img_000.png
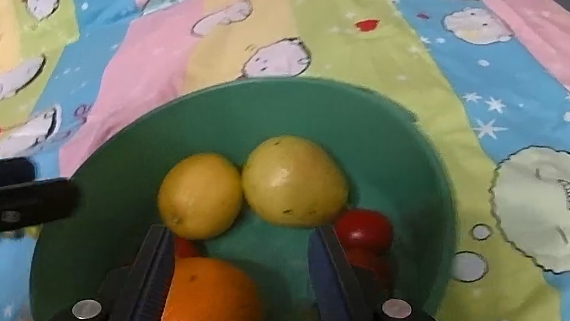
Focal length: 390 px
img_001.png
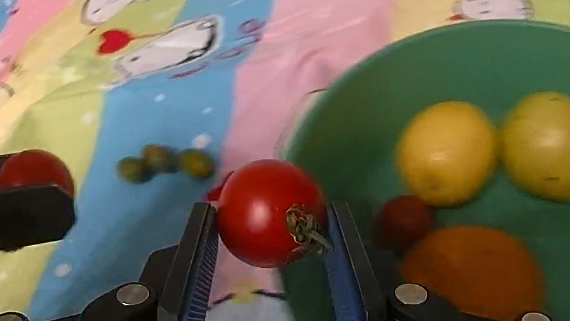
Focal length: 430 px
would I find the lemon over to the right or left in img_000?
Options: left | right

left

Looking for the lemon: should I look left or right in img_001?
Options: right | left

right

